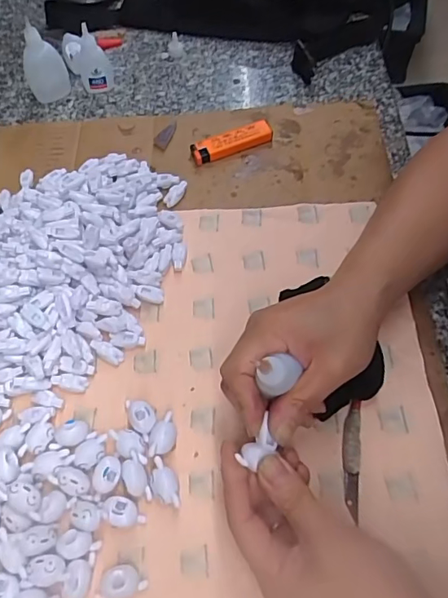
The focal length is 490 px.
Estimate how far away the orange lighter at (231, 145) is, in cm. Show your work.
Opposite edges: (192, 156), (272, 129)
True size ≈ 8.4 cm
Apparent size = sqrt((272 - 192)^2 + (156 - 129)^2) = 84 px
Distance from the camera = focal length * true size / apparent size = 490 * 8.4 / 84 = 49.0 cm
